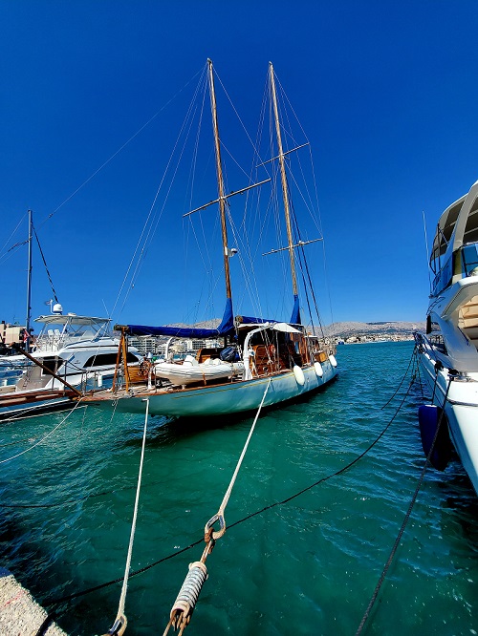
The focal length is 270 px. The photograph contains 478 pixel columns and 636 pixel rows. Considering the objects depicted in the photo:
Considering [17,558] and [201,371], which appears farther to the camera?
[201,371]

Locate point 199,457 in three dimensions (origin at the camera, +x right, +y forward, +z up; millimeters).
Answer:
(-1136, 7766, -4011)

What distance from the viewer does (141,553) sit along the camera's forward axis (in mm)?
4246

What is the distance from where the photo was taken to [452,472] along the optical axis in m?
5.91

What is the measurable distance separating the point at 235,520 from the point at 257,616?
1.74m

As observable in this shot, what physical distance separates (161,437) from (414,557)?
7.92 metres

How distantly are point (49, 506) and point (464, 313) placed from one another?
40.5ft

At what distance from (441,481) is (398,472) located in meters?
0.80

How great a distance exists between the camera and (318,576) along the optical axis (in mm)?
3602

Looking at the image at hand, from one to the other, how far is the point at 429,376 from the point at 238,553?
8006 millimetres

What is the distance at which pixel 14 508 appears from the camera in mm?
5891

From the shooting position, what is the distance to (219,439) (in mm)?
9055

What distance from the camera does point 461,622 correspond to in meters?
2.94

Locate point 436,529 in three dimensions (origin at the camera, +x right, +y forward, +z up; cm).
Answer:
(311, 428, -334)

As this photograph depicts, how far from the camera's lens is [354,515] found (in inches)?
188

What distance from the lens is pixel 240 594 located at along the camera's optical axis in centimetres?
344

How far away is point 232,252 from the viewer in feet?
48.2

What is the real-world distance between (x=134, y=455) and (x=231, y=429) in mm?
3373

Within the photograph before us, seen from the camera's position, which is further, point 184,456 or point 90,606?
point 184,456

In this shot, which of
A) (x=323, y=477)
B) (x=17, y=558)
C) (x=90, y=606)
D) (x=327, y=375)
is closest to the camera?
(x=90, y=606)

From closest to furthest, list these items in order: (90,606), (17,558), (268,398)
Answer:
(90,606), (17,558), (268,398)

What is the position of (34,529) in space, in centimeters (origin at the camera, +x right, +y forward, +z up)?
(-389, 516, -403)

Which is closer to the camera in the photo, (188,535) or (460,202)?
(188,535)
